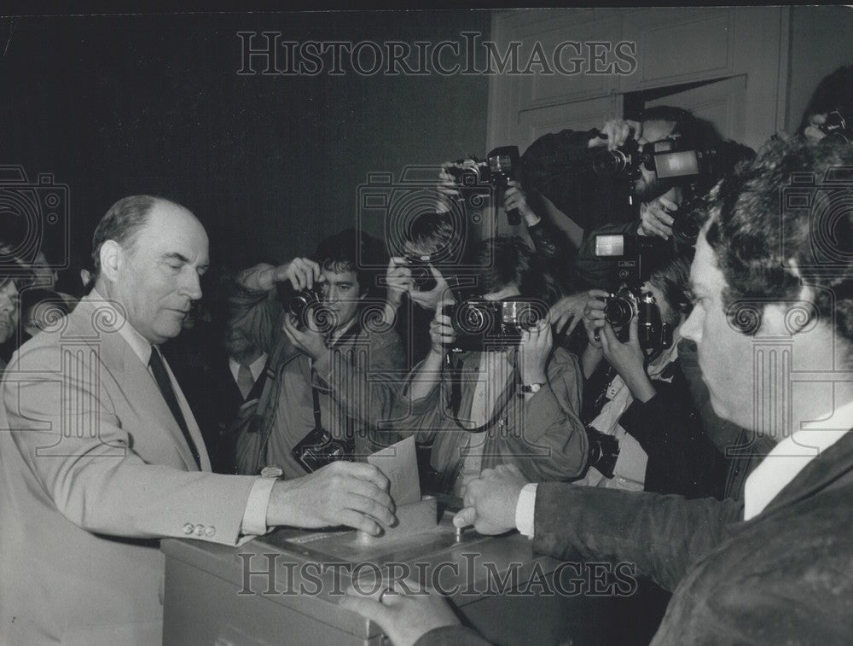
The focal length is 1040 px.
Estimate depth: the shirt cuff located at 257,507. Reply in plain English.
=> Roughly 1.59 meters from the viewpoint.
